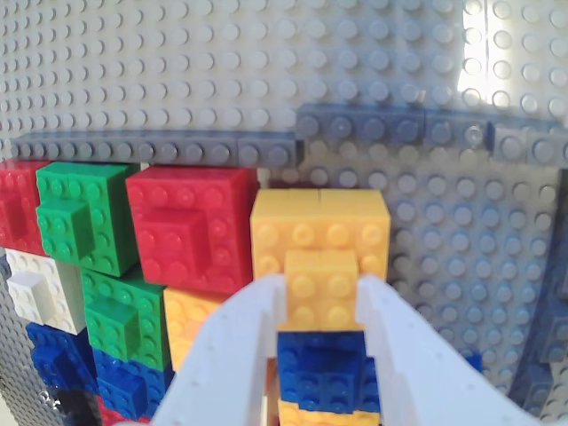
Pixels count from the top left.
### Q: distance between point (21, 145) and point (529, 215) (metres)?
Approx. 0.178 m.

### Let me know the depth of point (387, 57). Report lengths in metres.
Approx. 0.123 m.

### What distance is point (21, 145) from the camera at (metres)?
Approx. 0.154 m.

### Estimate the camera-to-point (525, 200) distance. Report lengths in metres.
Approx. 0.125 m.

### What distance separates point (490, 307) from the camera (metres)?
Approx. 0.137 m.

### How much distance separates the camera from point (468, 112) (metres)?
Approx. 0.122 m.

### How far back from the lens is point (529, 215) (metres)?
Approx. 0.126 m.

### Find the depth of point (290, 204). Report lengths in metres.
Approx. 0.122 m.

